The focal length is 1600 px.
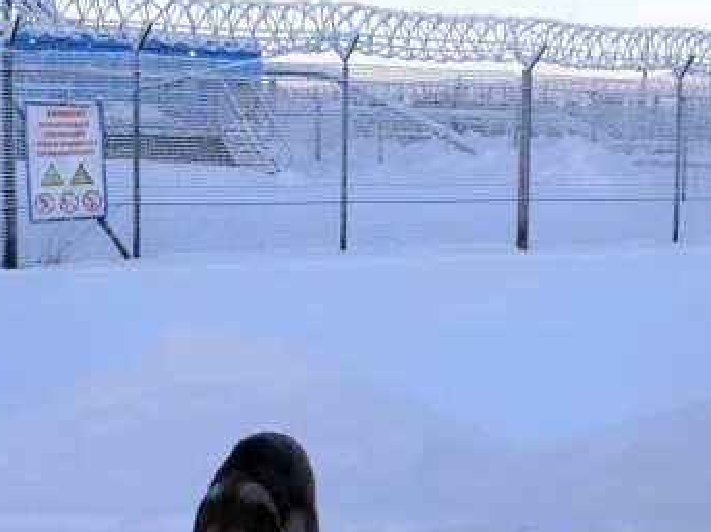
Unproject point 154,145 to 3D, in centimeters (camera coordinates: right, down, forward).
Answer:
(-232, -137, 1868)

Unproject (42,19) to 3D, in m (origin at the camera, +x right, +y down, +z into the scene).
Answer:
(-3.16, -2.47, 16.51)

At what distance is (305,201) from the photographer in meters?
18.3

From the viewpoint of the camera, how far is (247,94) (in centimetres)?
2119

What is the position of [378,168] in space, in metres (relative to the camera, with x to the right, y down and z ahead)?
(0.32, -1.36, 22.73)

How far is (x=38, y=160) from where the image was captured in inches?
628

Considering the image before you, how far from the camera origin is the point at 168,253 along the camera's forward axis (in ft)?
57.7

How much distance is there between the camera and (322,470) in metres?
10.7

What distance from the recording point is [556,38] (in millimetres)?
23028

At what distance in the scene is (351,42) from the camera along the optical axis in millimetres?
17883

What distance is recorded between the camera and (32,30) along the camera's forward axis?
17967mm

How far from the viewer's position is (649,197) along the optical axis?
2226cm
